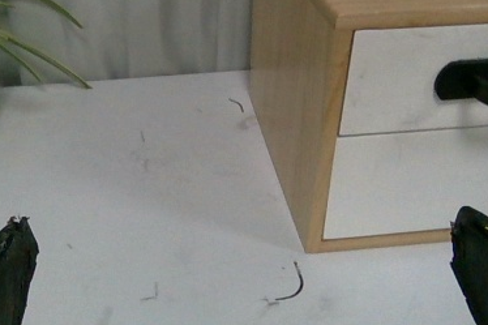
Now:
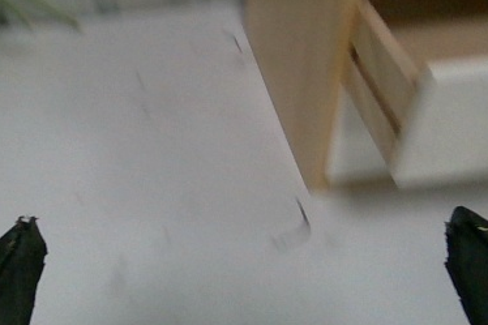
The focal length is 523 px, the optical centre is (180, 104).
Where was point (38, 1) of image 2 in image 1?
[51, 61]
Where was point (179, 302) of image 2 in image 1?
out of view
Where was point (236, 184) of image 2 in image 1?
[232, 242]
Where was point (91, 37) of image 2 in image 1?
[100, 97]
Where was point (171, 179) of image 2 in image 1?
[166, 234]
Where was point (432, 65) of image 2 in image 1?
moved
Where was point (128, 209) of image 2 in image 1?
[119, 261]
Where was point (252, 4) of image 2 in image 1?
[256, 70]
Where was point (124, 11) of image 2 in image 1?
[134, 75]
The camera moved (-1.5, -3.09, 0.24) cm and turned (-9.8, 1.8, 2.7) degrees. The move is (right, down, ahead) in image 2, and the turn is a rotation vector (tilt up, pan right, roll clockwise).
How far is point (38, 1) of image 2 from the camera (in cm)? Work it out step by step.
In image 1: (51, 61)
Lens distortion: small
With the camera's turn undone = (51, 61) rotated by (9.8, -1.8, -2.7) degrees = (25, -25)
Disparity in y = -25 − 1 = -26 px
Pixels from centre = -25 − 104 = -129 px
Depth = (focal length × move down − pixels from centre × move ahead) / disparity = (523 × (-3.09) − (-129) × 0.24) / (-26) = (-1616.07 − (-30.96)) / (-26) = -1585.11 / (-26) = 61.0 cm
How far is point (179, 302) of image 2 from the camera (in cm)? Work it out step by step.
In image 1: out of view, so can't triangulate
Estimated depth ≈ 36.7 cm
